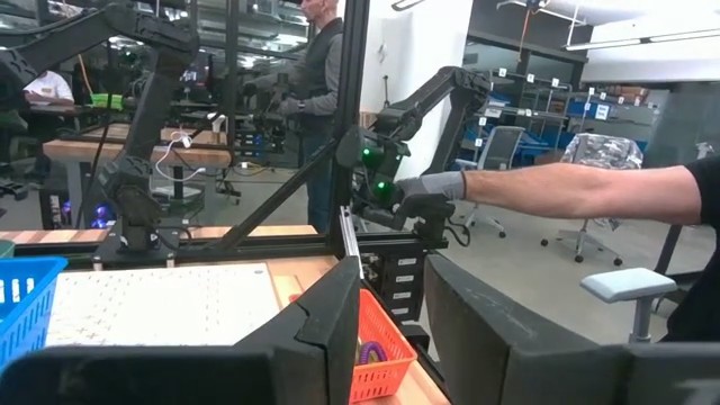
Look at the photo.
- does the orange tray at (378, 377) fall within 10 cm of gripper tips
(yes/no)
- No.
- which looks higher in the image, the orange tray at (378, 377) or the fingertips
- The fingertips.
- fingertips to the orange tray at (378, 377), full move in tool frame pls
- Right 0.6 cm, down 24.4 cm and forward 20.1 cm.
